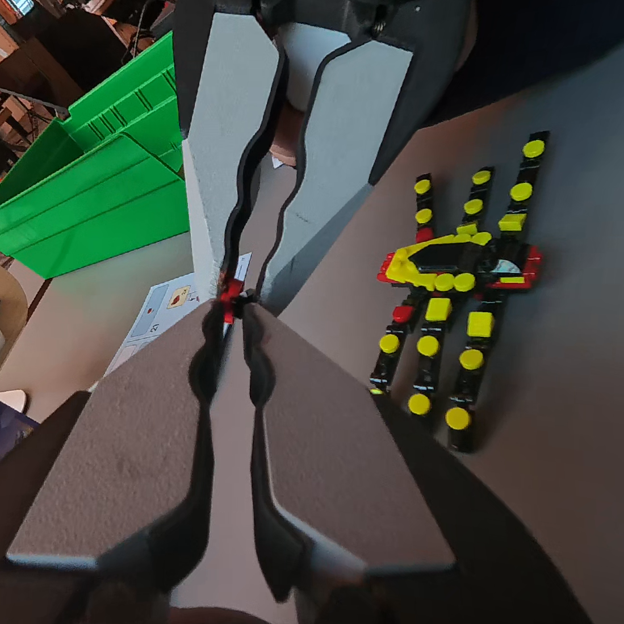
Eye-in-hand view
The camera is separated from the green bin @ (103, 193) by 37 centimetres.
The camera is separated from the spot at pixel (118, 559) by 6 centimetres.
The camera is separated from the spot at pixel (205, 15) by 15 centimetres.
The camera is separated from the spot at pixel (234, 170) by 15 centimetres.
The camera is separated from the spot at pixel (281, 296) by 16 centimetres.
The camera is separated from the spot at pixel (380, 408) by 9 centimetres.
